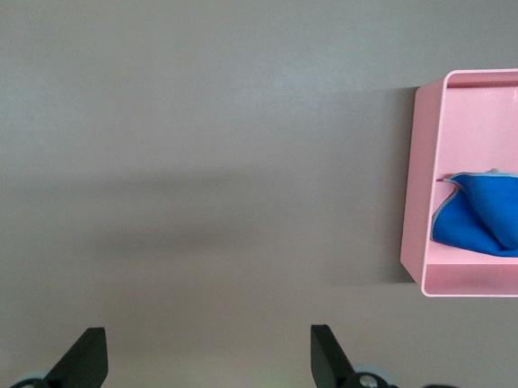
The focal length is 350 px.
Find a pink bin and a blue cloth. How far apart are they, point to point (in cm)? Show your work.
Pink bin: at (465, 127), depth ≈ 55.4 cm
Blue cloth: at (477, 220), depth ≈ 54.6 cm
Difference in the image plane ≈ 15.1 cm
Depth difference = 55.4 − 54.6 = 0.8 cm
Straight-line distance = √(difference in the image plane² + depth difference²) = √(15.1² + 0.8²) = 15.1 cm
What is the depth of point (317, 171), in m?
0.585
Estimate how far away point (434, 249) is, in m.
0.603
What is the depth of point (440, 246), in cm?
60.1
